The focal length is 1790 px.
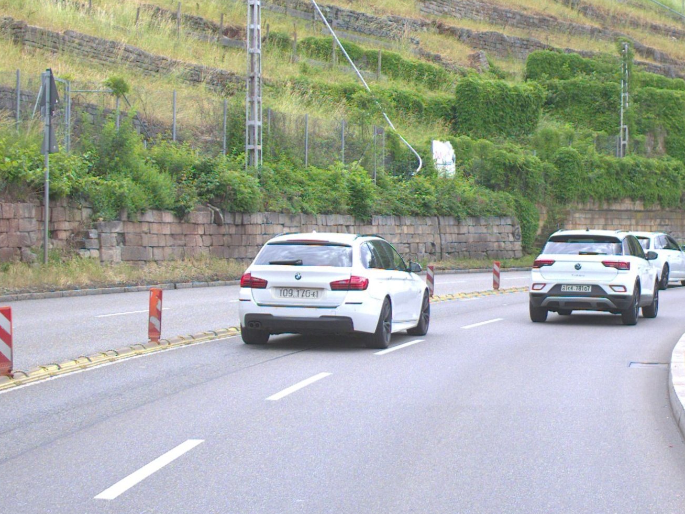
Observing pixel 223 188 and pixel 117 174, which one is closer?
pixel 117 174

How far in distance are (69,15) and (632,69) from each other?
105 feet

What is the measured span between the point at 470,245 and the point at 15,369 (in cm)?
3959

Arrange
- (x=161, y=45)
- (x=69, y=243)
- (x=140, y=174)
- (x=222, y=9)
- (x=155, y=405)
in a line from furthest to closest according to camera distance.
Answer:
(x=222, y=9) > (x=161, y=45) > (x=140, y=174) > (x=69, y=243) > (x=155, y=405)

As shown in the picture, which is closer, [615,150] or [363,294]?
[363,294]

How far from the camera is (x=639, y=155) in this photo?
234 feet

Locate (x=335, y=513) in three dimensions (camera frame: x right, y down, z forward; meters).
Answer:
(-0.04, 1.40, 9.86)

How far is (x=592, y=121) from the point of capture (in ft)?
248

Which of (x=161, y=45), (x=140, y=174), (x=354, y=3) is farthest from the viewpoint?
(x=354, y=3)

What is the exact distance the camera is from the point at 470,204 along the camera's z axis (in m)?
57.8

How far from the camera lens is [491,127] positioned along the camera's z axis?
219ft

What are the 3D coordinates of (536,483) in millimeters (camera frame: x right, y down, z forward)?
(1204, 1400, 11143)

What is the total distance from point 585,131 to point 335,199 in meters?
22.3

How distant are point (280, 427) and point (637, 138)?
60.7m

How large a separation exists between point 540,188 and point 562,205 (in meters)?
1.67

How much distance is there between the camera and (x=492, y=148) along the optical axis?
62.5m

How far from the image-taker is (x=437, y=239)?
55.7m

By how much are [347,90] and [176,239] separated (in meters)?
22.5

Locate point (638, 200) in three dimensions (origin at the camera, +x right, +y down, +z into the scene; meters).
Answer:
(11.71, -2.20, 70.61)

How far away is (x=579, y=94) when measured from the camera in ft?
249

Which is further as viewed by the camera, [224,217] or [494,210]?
[494,210]

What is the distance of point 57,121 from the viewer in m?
39.2

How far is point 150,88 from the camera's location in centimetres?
4349
